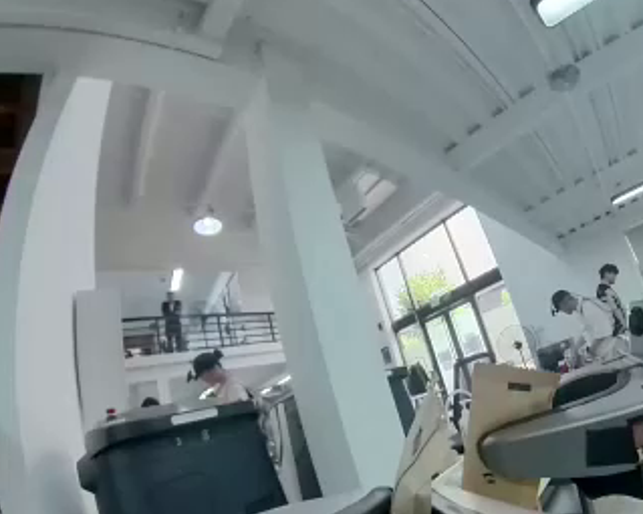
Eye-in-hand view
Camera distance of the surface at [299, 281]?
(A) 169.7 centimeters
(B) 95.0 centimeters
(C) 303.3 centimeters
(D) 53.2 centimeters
(B) 95.0 centimeters
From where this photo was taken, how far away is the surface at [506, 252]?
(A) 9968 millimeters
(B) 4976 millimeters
(B) 4976 millimeters
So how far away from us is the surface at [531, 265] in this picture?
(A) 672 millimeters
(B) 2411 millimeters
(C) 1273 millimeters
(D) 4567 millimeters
(D) 4567 millimeters
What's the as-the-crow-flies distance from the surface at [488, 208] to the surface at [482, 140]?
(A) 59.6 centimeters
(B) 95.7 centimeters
(B) 95.7 centimeters
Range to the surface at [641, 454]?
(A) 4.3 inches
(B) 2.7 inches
(B) 2.7 inches
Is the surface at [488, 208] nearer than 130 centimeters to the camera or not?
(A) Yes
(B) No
(B) No
